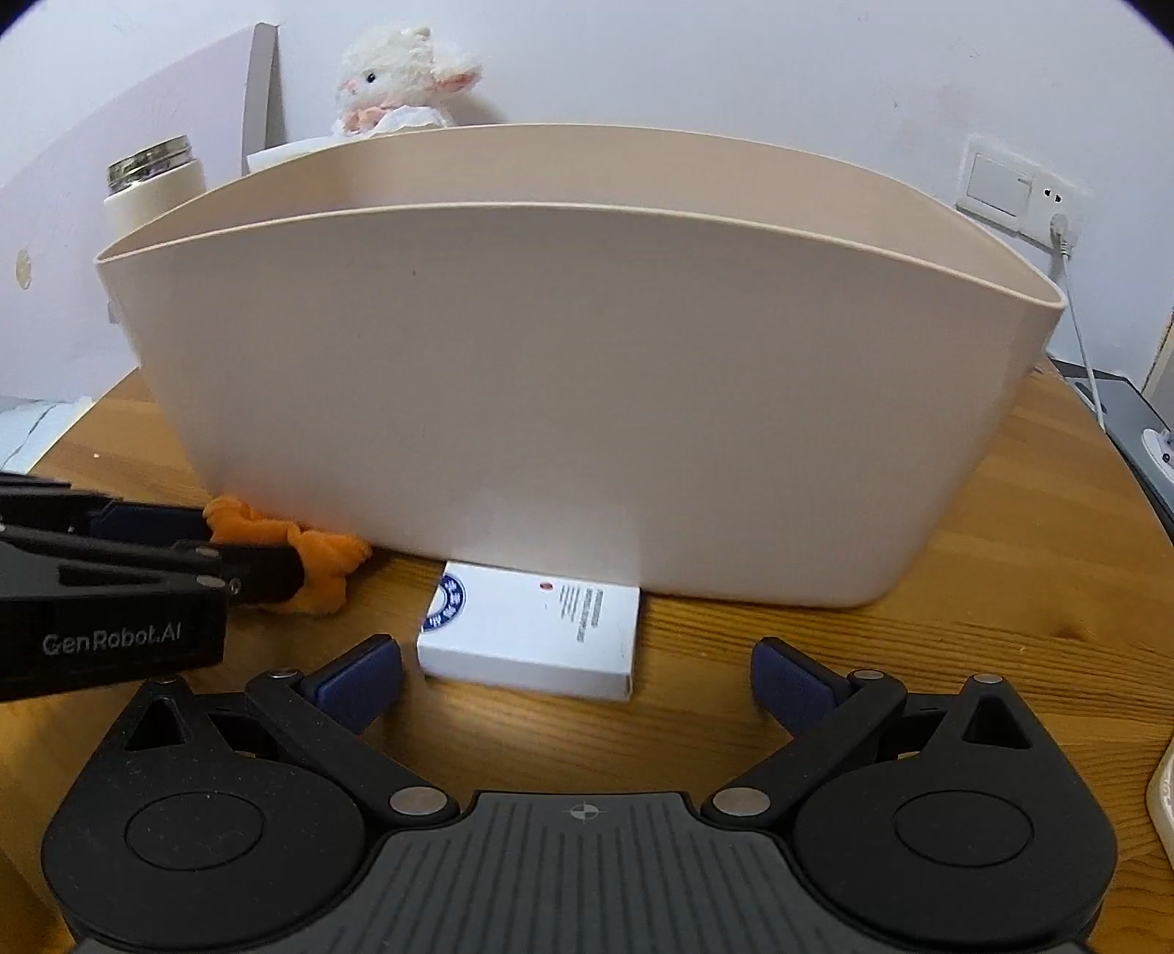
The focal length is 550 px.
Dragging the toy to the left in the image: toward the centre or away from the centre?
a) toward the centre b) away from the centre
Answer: b)
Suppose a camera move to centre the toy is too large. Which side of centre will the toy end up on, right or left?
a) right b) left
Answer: a)
